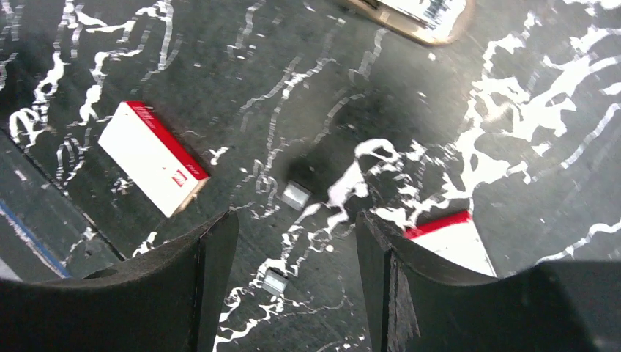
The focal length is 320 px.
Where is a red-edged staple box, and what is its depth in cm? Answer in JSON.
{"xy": [138, 143], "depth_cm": 19.8}
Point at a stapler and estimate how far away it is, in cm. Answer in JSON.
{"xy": [432, 21], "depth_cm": 13.9}
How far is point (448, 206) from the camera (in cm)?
16.9
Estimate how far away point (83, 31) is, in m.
0.205
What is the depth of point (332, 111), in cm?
17.3
